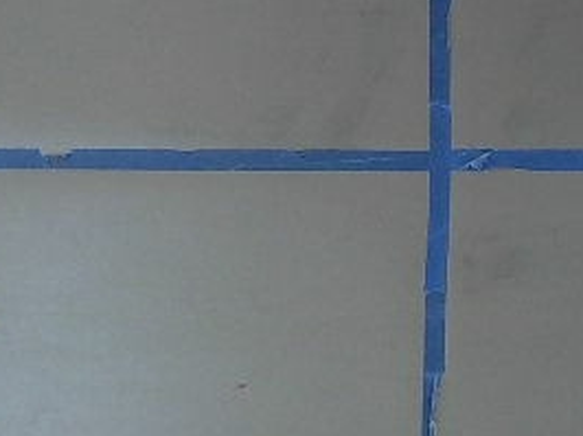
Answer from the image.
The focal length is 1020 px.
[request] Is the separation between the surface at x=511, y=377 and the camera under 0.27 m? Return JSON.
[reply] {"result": false}
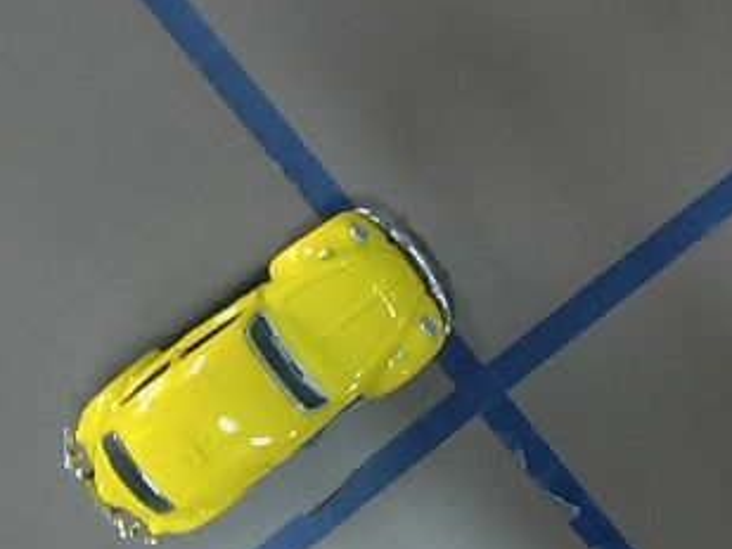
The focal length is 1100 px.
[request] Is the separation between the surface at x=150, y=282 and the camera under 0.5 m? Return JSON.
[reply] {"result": true}
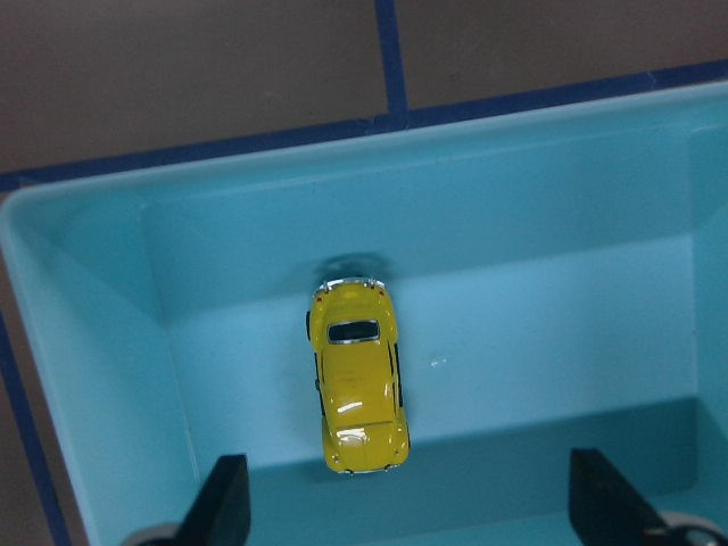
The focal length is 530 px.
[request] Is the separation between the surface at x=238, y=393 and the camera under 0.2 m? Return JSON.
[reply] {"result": false}
